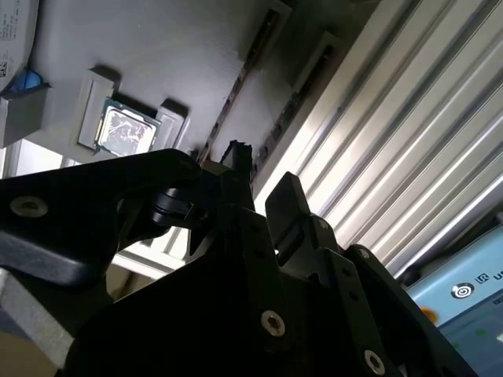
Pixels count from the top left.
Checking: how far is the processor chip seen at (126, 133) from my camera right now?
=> Maybe 20.6 cm.
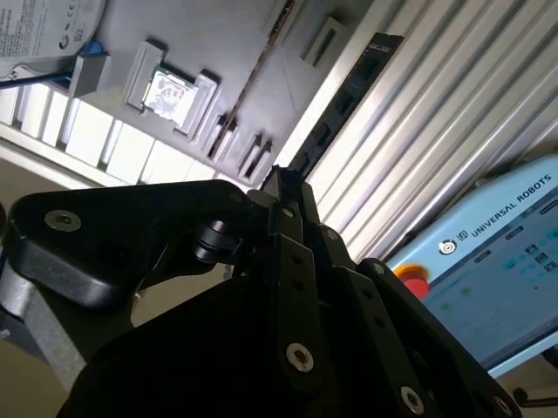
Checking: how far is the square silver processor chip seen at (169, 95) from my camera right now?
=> Maybe 28.0 cm.
